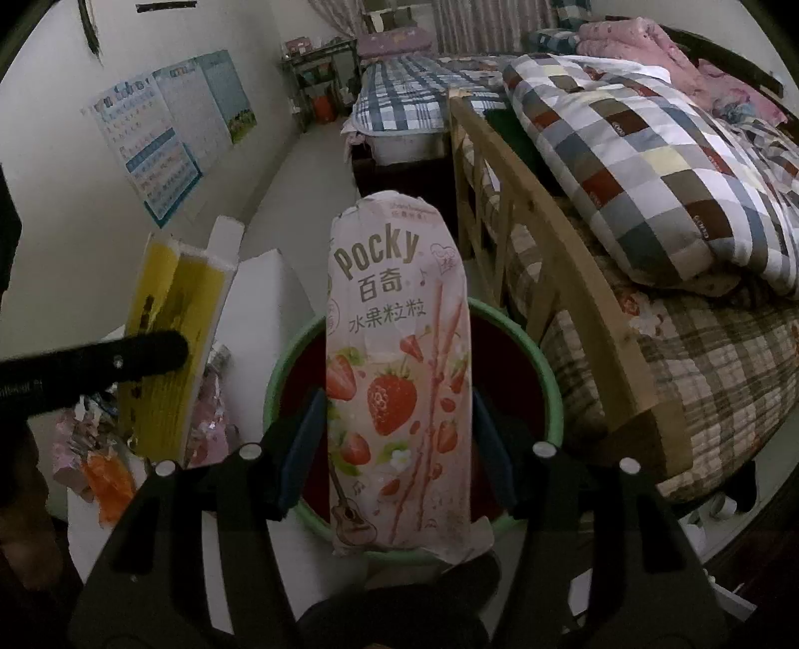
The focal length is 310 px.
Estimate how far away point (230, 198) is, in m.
1.274
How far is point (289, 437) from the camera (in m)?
0.084
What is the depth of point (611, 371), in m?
0.170
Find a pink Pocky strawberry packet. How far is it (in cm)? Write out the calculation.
Pixel: (396, 349)
Edge pixels: (326, 378), (471, 377)
Span in the image = sqrt((471 - 326)**2 + (378 - 377)**2) = 145 px
True span ~ 5.8 cm
Depth = focal length * true span / span in the image = 310 * 5.8 / 145 = 12.4 cm
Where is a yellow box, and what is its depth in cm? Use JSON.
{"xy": [170, 320], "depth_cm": 11.3}
